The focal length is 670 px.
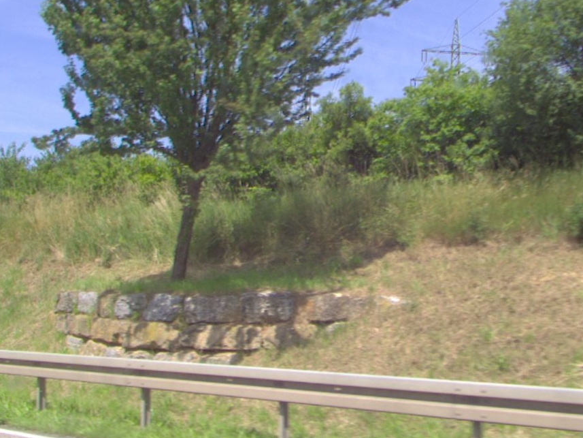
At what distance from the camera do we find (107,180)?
20.0 meters

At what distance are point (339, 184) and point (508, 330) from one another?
279 inches

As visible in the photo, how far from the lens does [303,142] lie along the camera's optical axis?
1601cm

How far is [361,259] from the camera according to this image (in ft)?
37.0

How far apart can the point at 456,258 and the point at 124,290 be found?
5505mm

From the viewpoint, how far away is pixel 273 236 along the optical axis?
1358cm

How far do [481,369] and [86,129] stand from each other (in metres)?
6.54

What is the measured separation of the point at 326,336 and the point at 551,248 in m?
3.53

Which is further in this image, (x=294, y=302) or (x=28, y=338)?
(x=28, y=338)

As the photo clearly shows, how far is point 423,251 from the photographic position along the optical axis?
10840mm

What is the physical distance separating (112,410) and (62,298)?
5030 mm

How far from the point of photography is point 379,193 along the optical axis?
12805 mm

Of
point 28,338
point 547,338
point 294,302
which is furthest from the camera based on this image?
point 28,338

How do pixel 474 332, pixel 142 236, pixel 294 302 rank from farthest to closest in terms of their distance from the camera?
pixel 142 236, pixel 294 302, pixel 474 332

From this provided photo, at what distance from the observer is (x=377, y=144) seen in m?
15.2

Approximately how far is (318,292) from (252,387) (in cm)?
359

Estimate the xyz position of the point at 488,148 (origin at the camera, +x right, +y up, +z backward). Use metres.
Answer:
(3.81, 1.31, -12.73)

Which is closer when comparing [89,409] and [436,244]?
[89,409]

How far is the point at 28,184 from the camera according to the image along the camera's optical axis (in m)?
22.2

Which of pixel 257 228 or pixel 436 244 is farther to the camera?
pixel 257 228

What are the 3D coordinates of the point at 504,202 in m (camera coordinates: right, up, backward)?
(3.58, 0.27, -11.04)

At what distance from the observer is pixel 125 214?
57.7 ft

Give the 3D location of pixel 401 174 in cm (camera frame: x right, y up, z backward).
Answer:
(251, 97, -1507)
